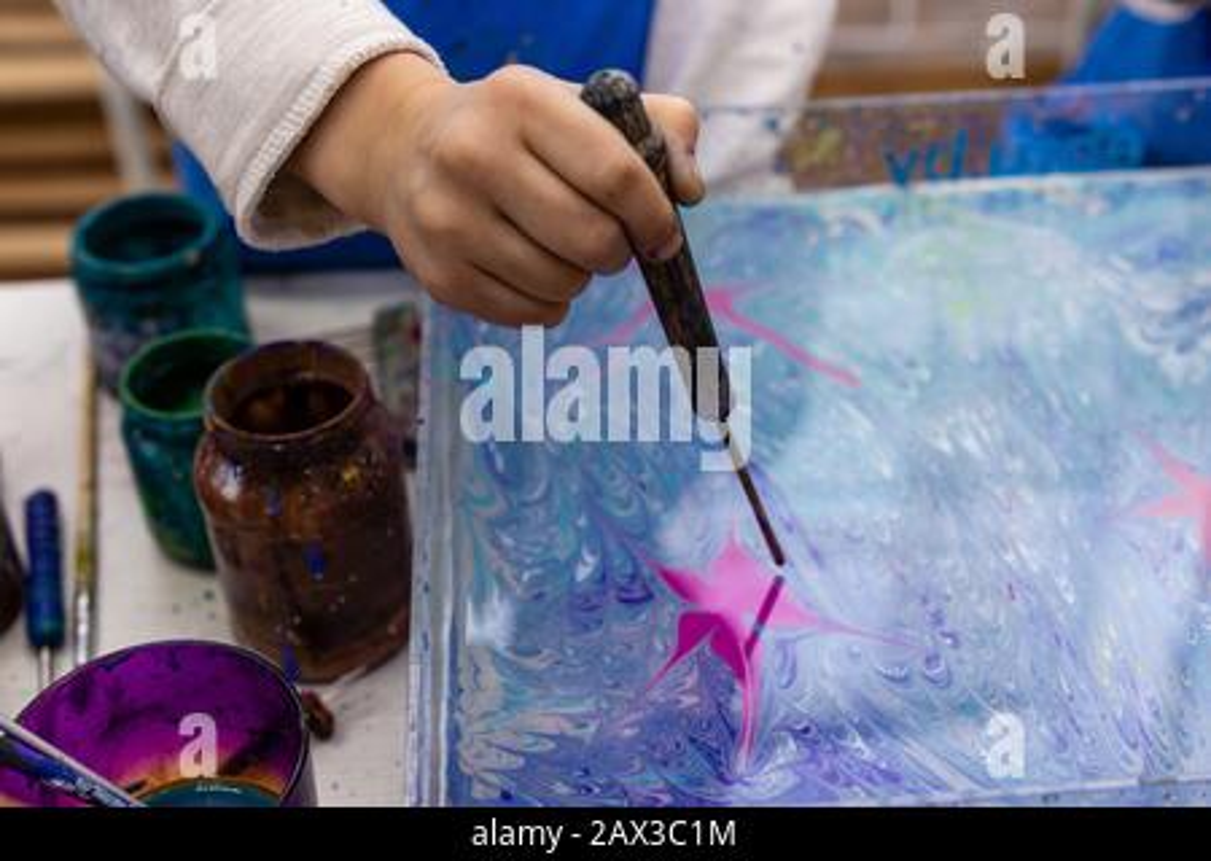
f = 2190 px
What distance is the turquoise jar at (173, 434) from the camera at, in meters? 0.737 meters.
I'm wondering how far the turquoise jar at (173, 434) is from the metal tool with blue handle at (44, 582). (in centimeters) 7.2 centimeters.
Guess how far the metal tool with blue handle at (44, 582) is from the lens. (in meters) 0.754 meters.
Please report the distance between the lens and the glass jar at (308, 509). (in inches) 27.3 inches.
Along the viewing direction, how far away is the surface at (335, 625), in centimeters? 71.9 centimeters.
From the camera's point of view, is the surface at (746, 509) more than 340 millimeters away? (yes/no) Yes.
